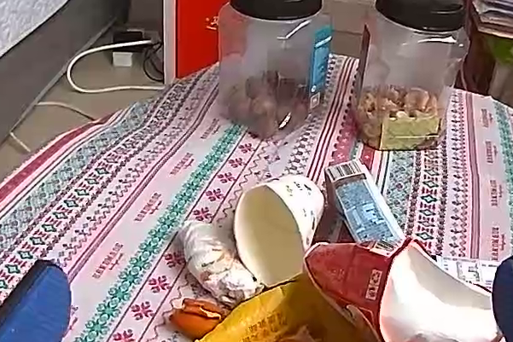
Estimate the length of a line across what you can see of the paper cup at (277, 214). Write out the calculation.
Real size ~ 8.1 cm
Edges: (256, 277), (291, 176)
Size in the image = sqrt((291 - 256)**2 + (277 - 176)**2) = 107 px
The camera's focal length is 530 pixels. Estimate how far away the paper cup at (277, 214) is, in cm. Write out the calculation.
Distance = focal length * real size / size in the image = 530 * 8.1 / 107 = 40.1 cm
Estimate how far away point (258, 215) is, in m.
0.38
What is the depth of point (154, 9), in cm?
141.0
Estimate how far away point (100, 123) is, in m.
0.59
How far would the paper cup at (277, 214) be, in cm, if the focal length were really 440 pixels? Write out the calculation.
Distance = focal length * real size / size in the image = 440 * 8.1 / 107 = 33.3 cm
